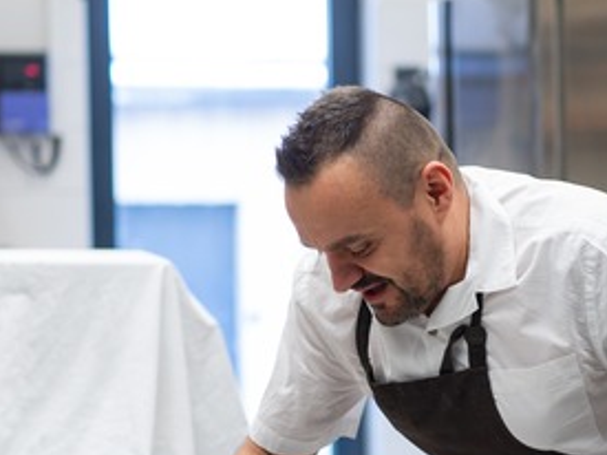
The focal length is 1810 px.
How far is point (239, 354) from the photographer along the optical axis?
5.72 m

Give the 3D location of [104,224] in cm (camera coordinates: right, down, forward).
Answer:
(-61, -1, 562)

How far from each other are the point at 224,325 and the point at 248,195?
413 millimetres

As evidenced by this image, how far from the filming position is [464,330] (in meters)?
2.19

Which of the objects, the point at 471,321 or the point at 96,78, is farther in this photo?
the point at 96,78

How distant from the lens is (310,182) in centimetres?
207

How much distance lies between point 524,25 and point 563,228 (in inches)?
77.7

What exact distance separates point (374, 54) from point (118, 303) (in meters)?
2.60

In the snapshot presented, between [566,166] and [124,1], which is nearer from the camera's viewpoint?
[566,166]

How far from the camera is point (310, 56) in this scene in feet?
18.8

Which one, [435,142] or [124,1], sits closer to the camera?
[435,142]

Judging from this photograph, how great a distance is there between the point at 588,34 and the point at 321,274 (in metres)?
1.89

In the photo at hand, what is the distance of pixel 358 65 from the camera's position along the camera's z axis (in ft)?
18.9

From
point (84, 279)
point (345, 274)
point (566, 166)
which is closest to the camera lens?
point (345, 274)

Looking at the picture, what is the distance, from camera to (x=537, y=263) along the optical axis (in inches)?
84.2

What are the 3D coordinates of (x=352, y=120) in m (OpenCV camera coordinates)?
(0.06, -0.12, 2.10)

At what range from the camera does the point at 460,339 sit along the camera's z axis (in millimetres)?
2205

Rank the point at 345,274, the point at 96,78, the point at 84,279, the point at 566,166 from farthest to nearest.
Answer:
the point at 96,78, the point at 566,166, the point at 84,279, the point at 345,274

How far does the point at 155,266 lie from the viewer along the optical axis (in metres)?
3.19

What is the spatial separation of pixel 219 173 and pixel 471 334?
3.50m

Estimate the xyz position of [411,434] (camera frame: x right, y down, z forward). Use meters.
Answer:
(0.14, 0.27, 2.32)

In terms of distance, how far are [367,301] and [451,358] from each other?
13cm

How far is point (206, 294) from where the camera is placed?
5675mm
